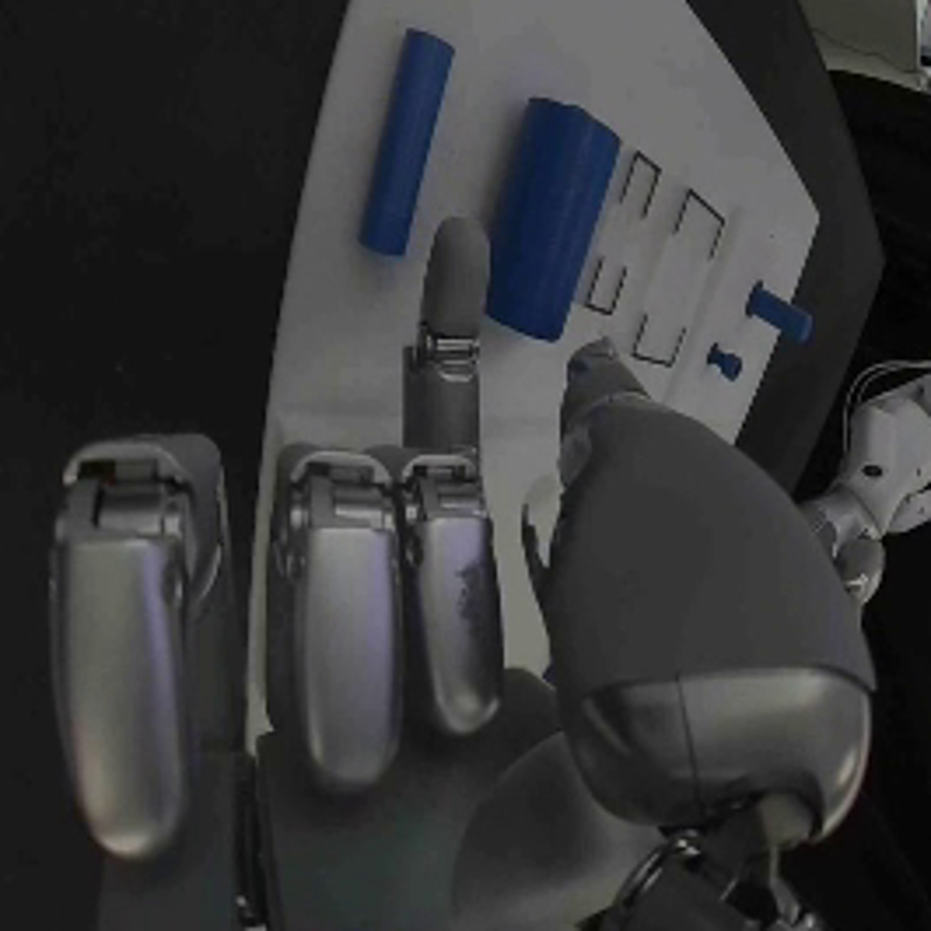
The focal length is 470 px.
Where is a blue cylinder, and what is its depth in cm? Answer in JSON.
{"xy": [561, 166], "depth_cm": 13.4}
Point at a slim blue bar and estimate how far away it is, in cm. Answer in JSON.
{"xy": [421, 71], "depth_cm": 11.1}
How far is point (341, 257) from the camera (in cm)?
13.3
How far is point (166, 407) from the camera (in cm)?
12.0
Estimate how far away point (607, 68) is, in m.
0.16
